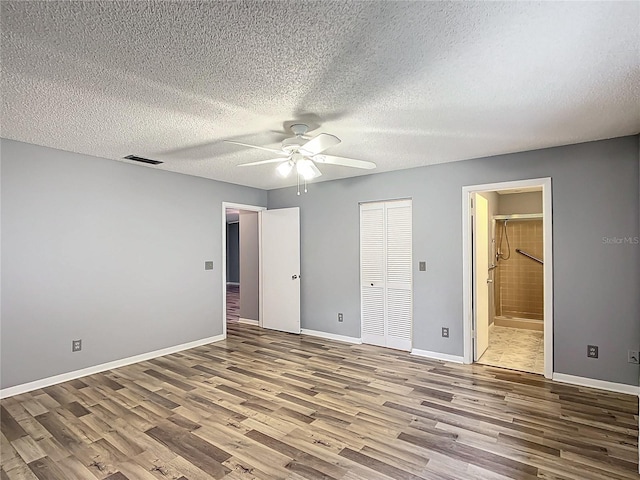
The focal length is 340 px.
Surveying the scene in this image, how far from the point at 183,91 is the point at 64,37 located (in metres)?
0.70

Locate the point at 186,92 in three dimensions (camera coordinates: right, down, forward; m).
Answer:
(-0.91, -1.01, 2.35)

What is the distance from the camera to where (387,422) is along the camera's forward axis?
2.77m

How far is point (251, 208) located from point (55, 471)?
430 cm

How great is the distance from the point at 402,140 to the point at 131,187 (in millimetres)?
3335

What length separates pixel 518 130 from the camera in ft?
10.2

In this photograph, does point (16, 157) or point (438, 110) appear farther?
point (16, 157)

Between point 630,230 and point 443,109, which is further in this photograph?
point 630,230

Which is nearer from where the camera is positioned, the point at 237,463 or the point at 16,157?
the point at 237,463

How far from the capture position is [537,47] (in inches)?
71.7

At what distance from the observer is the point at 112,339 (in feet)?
13.4

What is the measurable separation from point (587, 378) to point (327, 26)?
404 centimetres

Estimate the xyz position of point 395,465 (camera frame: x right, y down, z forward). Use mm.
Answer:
(489, 1461, 2227)

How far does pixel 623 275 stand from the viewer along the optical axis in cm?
333

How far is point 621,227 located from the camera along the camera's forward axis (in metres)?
3.34

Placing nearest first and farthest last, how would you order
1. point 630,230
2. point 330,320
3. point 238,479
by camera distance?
point 238,479 < point 630,230 < point 330,320

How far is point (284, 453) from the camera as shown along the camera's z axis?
2373mm

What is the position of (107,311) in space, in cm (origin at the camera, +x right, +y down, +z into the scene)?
(-250, 84, 405)

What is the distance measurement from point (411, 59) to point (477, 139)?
5.80 ft

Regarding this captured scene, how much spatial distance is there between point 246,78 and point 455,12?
4.02 ft

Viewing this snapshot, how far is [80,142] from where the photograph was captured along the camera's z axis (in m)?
3.45

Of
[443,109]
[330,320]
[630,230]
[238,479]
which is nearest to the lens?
[238,479]

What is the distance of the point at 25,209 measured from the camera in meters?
3.44
